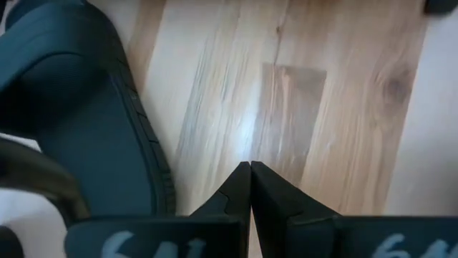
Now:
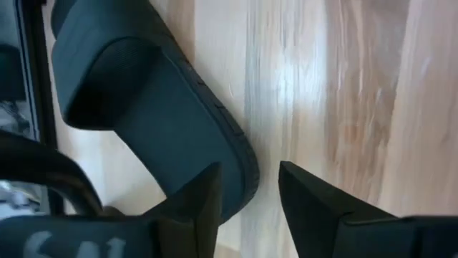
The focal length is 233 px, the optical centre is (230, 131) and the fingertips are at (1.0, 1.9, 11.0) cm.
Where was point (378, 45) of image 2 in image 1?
[297, 117]
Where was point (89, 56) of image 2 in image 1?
[28, 58]
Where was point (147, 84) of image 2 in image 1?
[86, 102]
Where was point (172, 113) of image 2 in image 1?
[102, 136]
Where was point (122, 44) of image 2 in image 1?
[69, 57]
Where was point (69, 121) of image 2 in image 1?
out of view
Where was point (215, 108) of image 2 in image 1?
[146, 140]
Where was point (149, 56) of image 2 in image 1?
[95, 76]
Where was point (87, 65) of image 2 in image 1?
[23, 67]
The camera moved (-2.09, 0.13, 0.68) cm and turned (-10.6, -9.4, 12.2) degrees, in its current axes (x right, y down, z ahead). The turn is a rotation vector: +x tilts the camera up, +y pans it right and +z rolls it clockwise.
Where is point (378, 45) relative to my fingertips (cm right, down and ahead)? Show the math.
Same point in image 1: (297, 117)
Lens distortion: small
With the camera's turn undone = (297, 117) rotated by (10.6, 9.4, -12.2) degrees = (334, 51)
Disparity in x = 334 - 378 = -44 px
Pixels from centre = 334 - 230 = 104 px
Depth = (focal length * move right - pixels from centre * move ahead) / disparity = (233 * (-2.09) - 104 * 0.68) / (-44) = (-486.97 - 70.72) / (-44) = -557.69 / (-44) = 12.7 cm
Right of the camera = (x - centre x) * depth / focal length = (378 - 230) * 12.7 / 233 = 8.1 cm
Down from the camera = (y - centre y) * depth / focal length = (45 - 131) * 12.7 / 233 = -4.7 cm
From the fingertips = (right, down, depth) - fingertips = (8.1, -4.7, 12.7) - (1.0, 1.9, 11.0) = (7.1, -6.6, 1.7) cm
If I closed now, would that point be between the fingertips? no
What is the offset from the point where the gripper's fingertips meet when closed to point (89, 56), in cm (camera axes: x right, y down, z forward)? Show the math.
Same point in image 1: (28, 58)
Lens distortion: small
With the camera's turn undone = (28, 58) rotated by (10.6, 9.4, -12.2) degrees = (64, 59)
Disparity in x = 64 - 89 = -25 px
Pixels from centre = 64 - 230 = -166 px
Depth = (focal length * move right - pixels from centre * move ahead) / disparity = (233 * (-2.09) - (-166) * 0.68) / (-25) = (-486.97 - (-112.88)) / (-25) = -374.09 / (-25) = 15.0 cm
Right of the camera = (x - centre x) * depth / focal length = (89 - 230) * 15.0 / 233 = -9.1 cm
Down from the camera = (y - centre y) * depth / focal length = (56 - 131) * 15.0 / 233 = -4.8 cm
From the fingertips = (right, down, depth) - fingertips = (-9.1, -4.8, 15.0) - (1.0, 1.9, 11.0) = (-10.1, -6.7, 4.0) cm
If I closed now, would that point be between the fingertips? no
